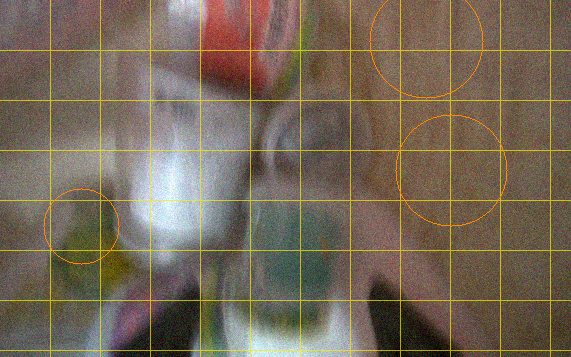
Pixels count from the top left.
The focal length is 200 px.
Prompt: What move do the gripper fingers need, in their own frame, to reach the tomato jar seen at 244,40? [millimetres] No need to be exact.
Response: It needs 20 millimetres left, 100 millimetres up and 52 millimetres forward.

